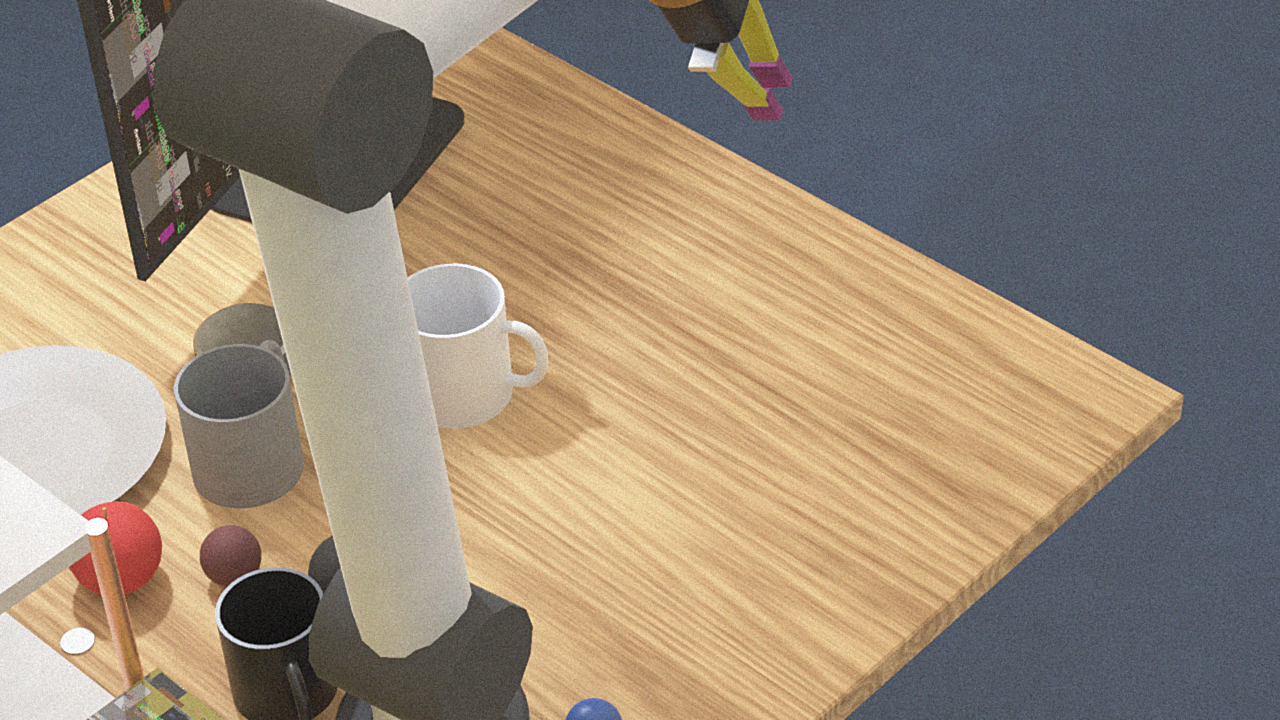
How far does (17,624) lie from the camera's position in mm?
2026

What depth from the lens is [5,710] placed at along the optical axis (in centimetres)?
196.3

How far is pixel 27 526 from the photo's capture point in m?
1.816

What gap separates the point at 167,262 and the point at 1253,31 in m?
2.140

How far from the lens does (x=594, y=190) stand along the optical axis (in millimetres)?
2415

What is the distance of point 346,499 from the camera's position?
1.702 metres

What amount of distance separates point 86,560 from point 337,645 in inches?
11.26

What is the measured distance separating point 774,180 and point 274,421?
562 millimetres

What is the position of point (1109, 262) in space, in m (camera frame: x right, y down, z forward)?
(0.634, -0.132, 3.611)

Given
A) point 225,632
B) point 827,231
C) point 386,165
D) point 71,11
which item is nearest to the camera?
point 386,165

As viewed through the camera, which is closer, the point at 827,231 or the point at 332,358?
the point at 332,358

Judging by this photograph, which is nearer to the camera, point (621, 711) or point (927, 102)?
point (621, 711)

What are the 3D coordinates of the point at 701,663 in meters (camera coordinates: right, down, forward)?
(0.046, 0.226, 1.994)

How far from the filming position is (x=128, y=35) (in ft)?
6.804

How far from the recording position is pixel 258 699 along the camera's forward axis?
194.5cm

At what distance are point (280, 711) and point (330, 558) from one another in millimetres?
124

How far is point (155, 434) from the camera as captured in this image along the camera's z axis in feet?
7.123
